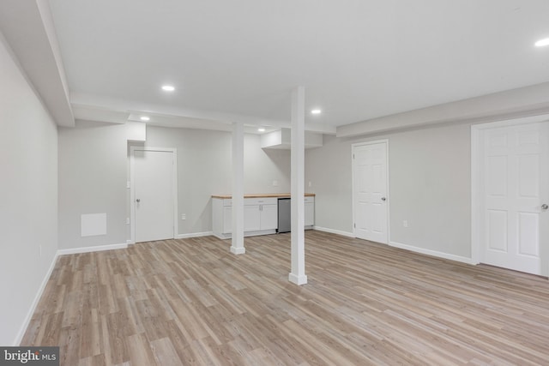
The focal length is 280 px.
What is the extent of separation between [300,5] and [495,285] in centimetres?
381

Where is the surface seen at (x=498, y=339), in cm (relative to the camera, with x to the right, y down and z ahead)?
(181, 126, 226)

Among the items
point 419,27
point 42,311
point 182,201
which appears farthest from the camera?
point 182,201

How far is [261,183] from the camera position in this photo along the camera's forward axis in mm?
7281

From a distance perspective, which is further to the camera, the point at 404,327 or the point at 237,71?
the point at 237,71

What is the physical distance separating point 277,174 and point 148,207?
128 inches

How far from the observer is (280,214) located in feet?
22.5

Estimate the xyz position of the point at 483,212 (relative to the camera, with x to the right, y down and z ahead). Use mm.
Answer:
(3170, 443, 4266)

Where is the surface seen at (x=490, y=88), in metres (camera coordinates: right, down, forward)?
(2.76, -1.21, 3.59)

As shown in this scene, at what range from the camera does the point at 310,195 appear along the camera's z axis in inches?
287

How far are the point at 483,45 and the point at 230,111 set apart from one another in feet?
11.4

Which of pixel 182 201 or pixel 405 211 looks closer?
pixel 405 211

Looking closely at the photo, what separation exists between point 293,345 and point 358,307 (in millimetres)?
968

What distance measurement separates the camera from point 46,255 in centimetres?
365

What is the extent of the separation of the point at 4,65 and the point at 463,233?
5.59 m

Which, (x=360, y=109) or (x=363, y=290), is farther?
(x=360, y=109)

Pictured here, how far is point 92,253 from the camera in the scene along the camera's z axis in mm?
4918

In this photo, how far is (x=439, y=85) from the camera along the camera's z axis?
3480 mm

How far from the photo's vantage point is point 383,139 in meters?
5.59

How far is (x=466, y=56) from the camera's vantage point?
2.66 meters

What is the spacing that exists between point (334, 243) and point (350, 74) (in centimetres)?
356

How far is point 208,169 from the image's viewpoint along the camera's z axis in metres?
6.49

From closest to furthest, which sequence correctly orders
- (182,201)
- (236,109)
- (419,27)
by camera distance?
(419,27)
(236,109)
(182,201)
